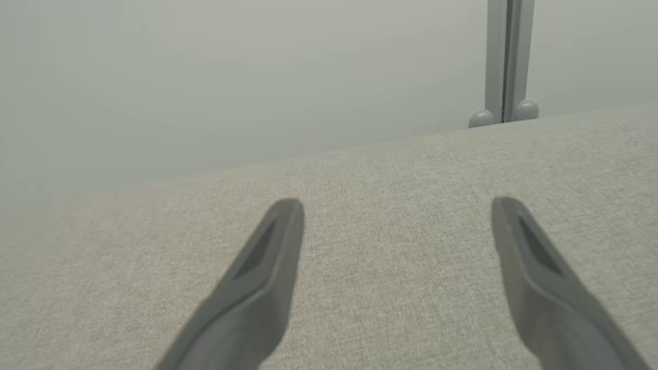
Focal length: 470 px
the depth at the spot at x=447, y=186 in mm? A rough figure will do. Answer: About 294mm
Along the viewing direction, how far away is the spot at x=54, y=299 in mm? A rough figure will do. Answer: About 272mm
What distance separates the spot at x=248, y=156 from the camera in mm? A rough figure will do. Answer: About 688mm
